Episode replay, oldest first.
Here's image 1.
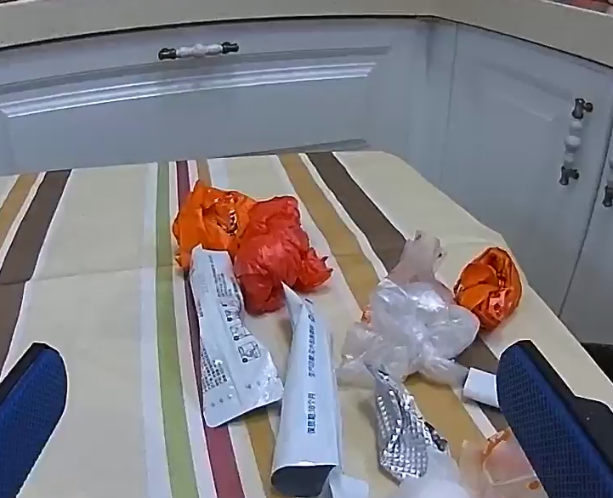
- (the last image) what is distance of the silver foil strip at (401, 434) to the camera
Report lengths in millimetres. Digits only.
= 231
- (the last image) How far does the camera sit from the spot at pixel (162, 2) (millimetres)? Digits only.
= 646
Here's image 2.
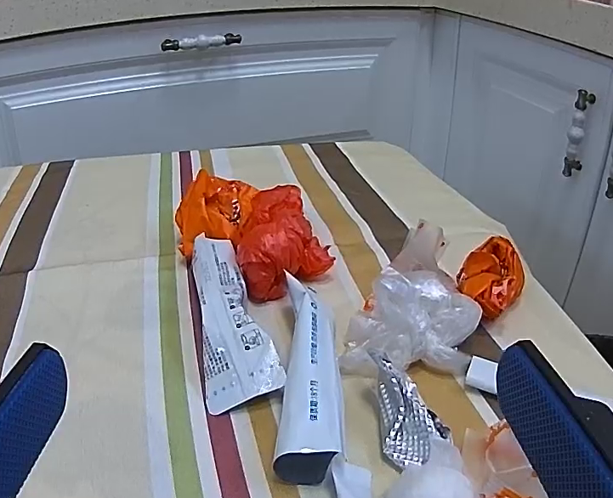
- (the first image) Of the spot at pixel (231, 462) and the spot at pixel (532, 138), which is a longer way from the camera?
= spot at pixel (532, 138)
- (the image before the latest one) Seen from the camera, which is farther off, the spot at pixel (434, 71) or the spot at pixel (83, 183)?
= spot at pixel (434, 71)
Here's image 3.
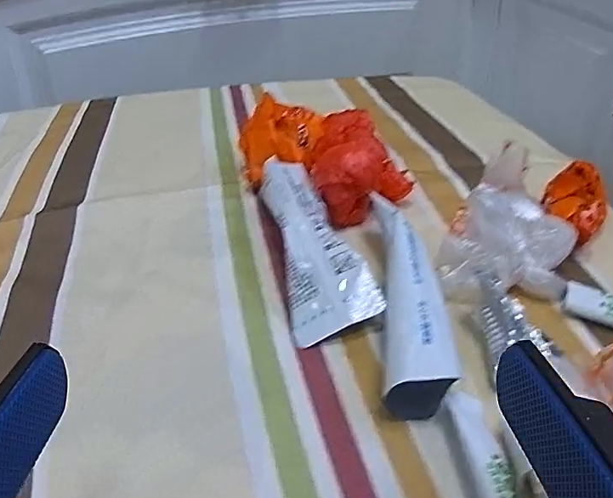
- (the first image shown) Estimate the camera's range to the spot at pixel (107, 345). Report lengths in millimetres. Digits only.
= 294
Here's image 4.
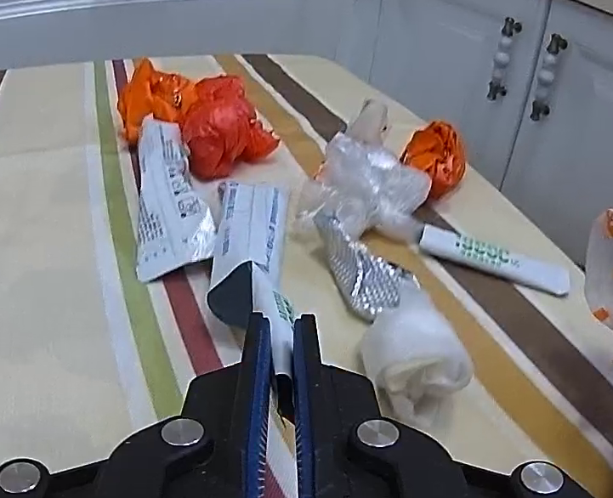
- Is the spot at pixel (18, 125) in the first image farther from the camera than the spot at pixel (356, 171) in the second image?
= yes
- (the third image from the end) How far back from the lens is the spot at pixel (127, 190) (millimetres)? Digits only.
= 464
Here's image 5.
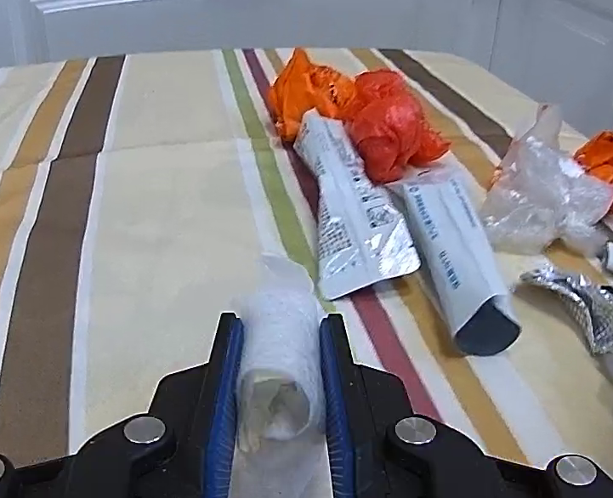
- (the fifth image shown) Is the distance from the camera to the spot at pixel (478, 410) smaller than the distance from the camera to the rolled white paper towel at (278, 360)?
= no
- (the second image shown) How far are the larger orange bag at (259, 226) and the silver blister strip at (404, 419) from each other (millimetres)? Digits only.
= 149
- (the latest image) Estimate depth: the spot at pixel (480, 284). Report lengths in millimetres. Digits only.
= 187
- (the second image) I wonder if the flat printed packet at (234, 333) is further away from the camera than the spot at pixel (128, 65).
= no
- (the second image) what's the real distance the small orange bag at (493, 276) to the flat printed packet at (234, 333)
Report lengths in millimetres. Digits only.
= 159
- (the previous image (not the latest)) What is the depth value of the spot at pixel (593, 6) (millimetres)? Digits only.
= 493
